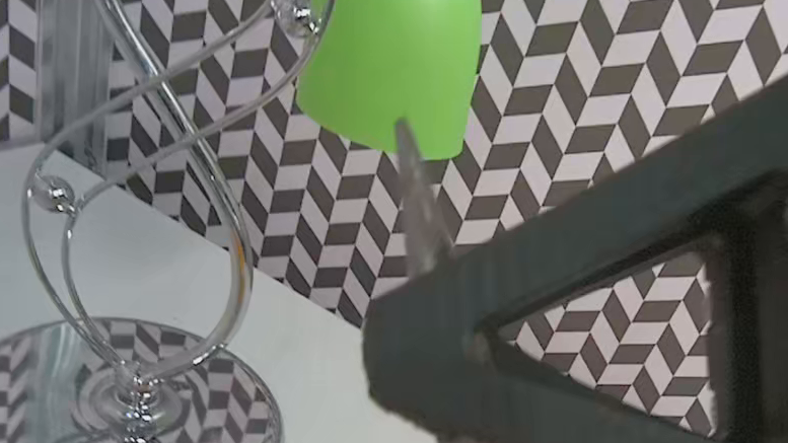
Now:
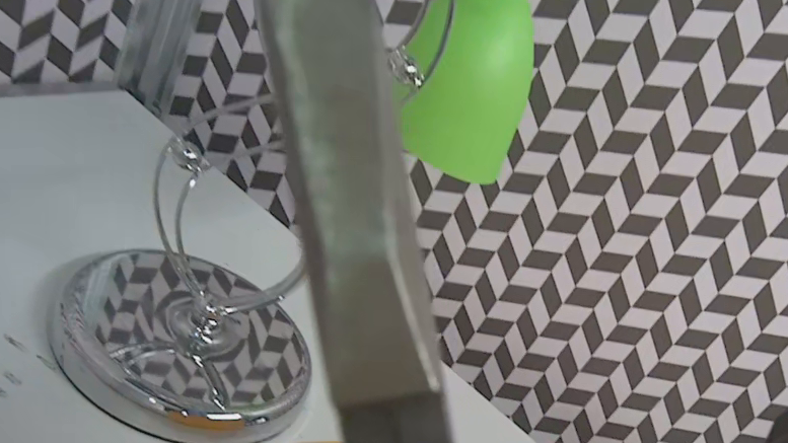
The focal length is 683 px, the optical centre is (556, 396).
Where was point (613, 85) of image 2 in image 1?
[592, 12]
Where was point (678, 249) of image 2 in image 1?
hidden
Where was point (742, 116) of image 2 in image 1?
[758, 13]
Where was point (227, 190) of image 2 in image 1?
[177, 232]
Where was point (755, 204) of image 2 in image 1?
out of view
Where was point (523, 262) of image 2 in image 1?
hidden
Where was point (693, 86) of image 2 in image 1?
out of view
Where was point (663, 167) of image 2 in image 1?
[669, 100]
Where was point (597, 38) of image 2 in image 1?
out of view
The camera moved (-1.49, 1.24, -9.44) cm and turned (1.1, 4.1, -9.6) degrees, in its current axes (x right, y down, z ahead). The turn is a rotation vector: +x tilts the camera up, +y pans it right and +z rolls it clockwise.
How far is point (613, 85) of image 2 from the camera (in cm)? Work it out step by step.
In image 1: (592, 12)
Lens distortion: small, but non-square pixels can throw off triangulation
Estimated depth ~ 53.1 cm
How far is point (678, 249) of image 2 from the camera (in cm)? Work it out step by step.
In image 1: hidden, so can't triangulate
Estimated depth ~ 57.0 cm
